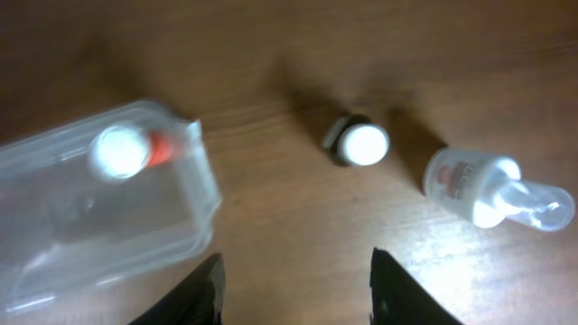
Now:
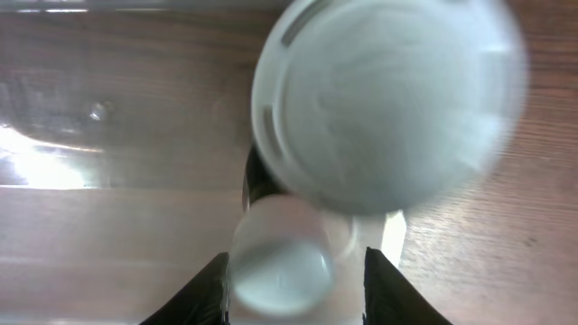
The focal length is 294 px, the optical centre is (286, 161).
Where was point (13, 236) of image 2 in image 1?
[52, 300]
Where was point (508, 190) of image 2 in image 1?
[325, 174]
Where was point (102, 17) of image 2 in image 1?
[83, 155]
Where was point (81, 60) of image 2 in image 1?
[77, 179]
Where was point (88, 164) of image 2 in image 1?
[89, 236]
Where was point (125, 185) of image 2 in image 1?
[112, 242]
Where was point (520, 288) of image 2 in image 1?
[372, 235]
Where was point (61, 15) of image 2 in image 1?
[64, 160]
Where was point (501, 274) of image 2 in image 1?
[355, 229]
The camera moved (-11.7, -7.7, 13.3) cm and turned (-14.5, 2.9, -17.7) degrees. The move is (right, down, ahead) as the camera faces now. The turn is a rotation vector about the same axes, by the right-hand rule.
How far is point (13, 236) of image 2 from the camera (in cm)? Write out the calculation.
In image 1: (52, 300)
Lens distortion: small
Corrected for the turn = (52, 300) rotated by (14.5, -2.9, 17.7) degrees = (20, 146)
Parallax in y = 146 - 236 = -90 px
Pixels from centre = 146 - 161 = -15 px
Depth = (focal length × move down - pixels from centre × move ahead) / parallax = (294 × (-7.7) - (-15) × 13.3) / (-90) = (-2263.8 - (-199.5)) / (-90) = -2064.3 / (-90) = 22.9 cm
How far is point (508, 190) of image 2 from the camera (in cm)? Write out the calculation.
In image 1: (325, 174)
Lens distortion: small
Corrected for the turn = (325, 174) rotated by (14.5, -2.9, 17.7) degrees = (316, 109)
Parallax in x = 316 - 508 = -192 px
Pixels from centre = 316 - 286 = 30 px
Depth = (focal length × move right - pixels from centre × move ahead) / parallax = (294 × (-11.7) - 30 × 13.3) / (-192) = (-3439.8 - 399) / (-192) = -3838.8 / (-192) = 20.0 cm
